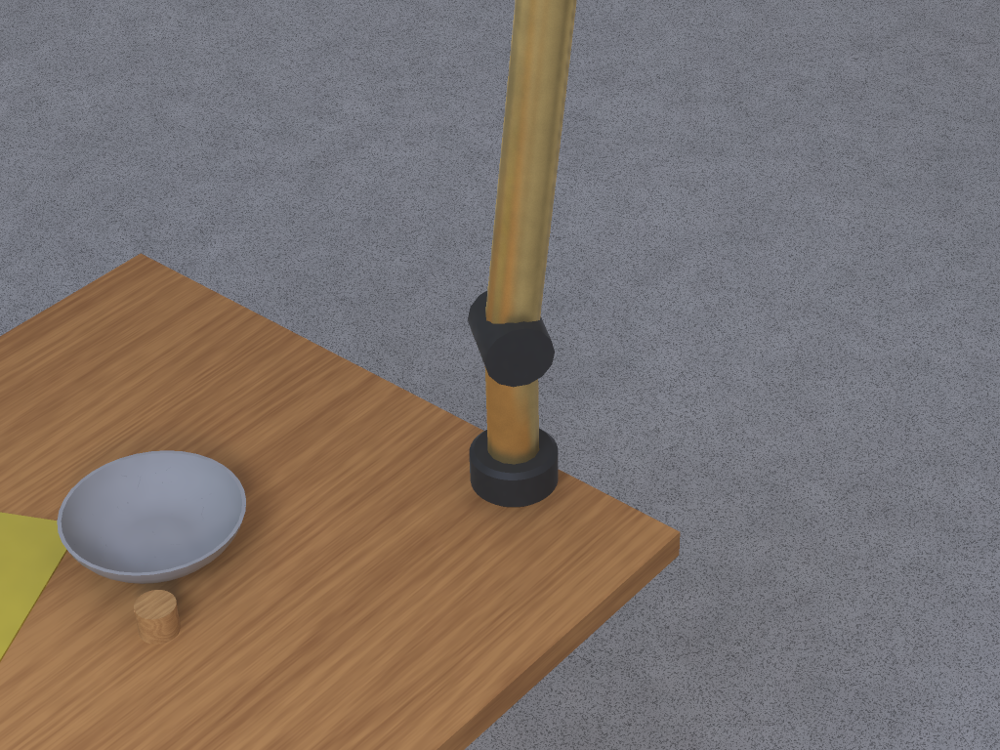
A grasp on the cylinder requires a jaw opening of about 3 cm.
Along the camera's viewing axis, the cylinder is 141 cm out.
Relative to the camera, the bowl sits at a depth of 153 cm.
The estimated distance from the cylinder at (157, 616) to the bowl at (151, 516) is 14 cm.
